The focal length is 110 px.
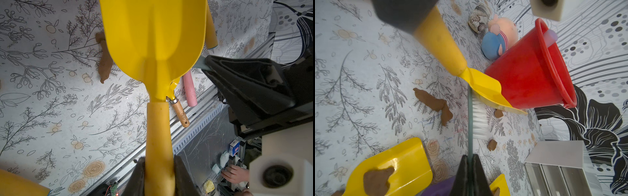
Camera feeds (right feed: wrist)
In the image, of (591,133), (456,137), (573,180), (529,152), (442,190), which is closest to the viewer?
(442,190)

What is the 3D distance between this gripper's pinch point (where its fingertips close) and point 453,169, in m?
0.145

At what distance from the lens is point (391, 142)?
16.5cm

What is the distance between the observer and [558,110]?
1.715 ft

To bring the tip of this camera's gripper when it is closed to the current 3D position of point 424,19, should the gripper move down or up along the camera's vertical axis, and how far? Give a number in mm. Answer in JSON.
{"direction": "up", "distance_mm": 87}

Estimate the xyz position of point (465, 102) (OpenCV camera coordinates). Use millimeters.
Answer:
(-11, 11, 279)

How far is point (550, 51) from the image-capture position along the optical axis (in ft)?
1.084

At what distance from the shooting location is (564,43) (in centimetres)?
47.9

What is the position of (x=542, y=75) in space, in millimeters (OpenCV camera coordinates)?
(142, -41, 213)

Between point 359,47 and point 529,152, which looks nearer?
point 359,47

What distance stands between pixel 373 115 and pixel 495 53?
330 millimetres

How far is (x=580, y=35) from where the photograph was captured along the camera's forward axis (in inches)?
17.39

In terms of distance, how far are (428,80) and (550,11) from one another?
0.210 metres

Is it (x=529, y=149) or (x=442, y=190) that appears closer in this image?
(x=442, y=190)

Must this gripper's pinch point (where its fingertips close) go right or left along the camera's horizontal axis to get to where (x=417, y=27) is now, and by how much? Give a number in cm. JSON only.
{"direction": "left", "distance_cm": 2.8}

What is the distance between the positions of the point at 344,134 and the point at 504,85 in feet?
0.973

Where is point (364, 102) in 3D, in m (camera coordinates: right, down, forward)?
(-0.152, 0.006, 0.157)

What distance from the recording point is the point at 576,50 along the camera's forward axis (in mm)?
458

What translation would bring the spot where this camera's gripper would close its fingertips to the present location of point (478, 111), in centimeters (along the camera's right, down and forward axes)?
(0.9, -3.7, 2.3)

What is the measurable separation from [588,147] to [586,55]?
0.359 meters

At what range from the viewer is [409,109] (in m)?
0.193

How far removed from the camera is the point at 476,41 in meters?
0.382

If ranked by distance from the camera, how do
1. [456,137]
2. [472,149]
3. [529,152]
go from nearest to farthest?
[472,149]
[456,137]
[529,152]

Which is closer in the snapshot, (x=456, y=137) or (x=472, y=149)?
(x=472, y=149)

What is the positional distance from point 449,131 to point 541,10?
218 millimetres

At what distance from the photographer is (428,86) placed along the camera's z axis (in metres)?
0.226

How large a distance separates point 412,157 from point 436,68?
0.170m
